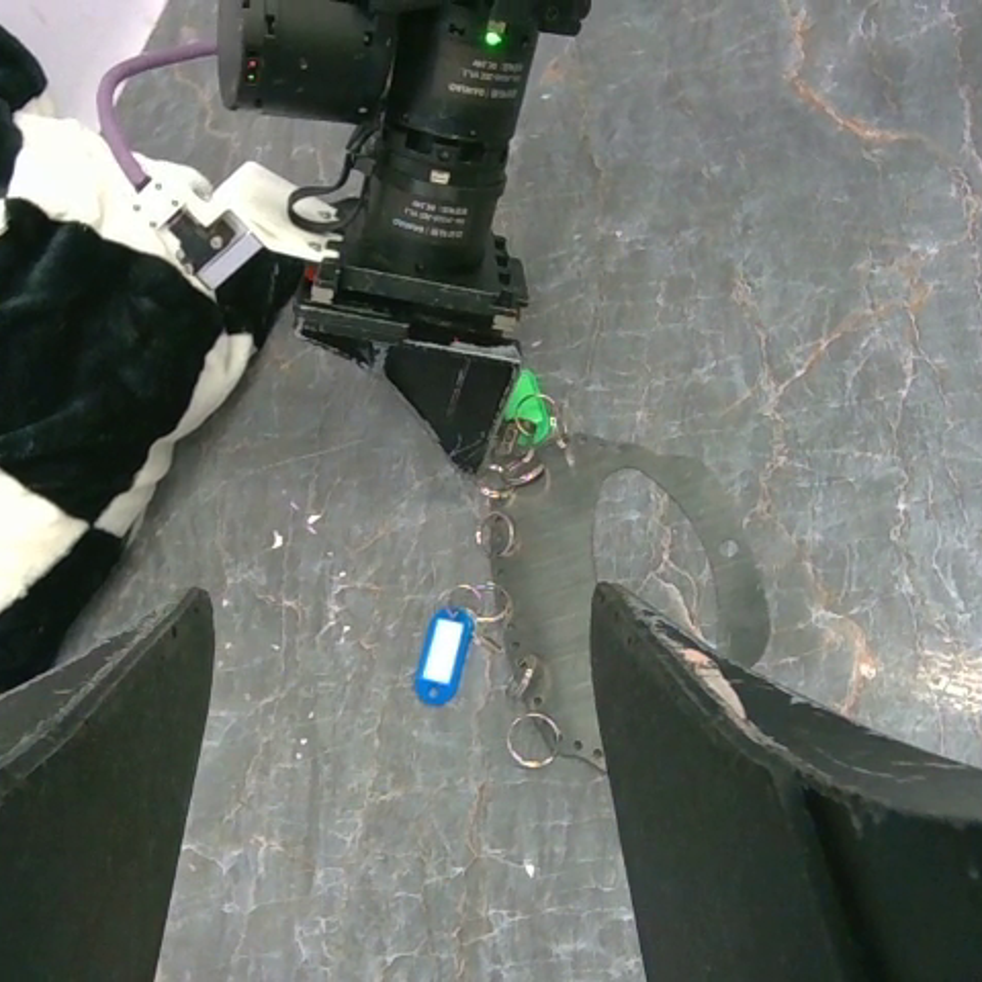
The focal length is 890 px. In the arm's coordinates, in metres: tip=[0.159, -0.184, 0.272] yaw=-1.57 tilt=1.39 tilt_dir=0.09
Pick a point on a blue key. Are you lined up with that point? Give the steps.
Blue key: pixel (444, 655)
Spot straight below the gripper: (691, 807)
Gap right in the picture ~ -0.105 m
Gap up in the picture ~ 0.078 m
Picture right, in the arm's axes = (cos(yaw), sin(yaw)) = (cos(-1.57), sin(-1.57)) = (0.001, -1.000)
Picture up, in the arm's axes = (-sin(yaw), cos(yaw)) = (1.000, 0.001)
Move = gap right * picture right + gap up * picture up = -0.105 * (0.001, -1.000) + 0.078 * (1.000, 0.001) = (0.078, 0.105) m
New position = tip + move = (0.159, -0.184) + (0.078, 0.105) = (0.237, -0.079) m
Length of the move = sqrt(0.078**2 + 0.105**2) = 0.131 m
Lined up (within 0.02 m)? 0.131 >= 0.02, so no
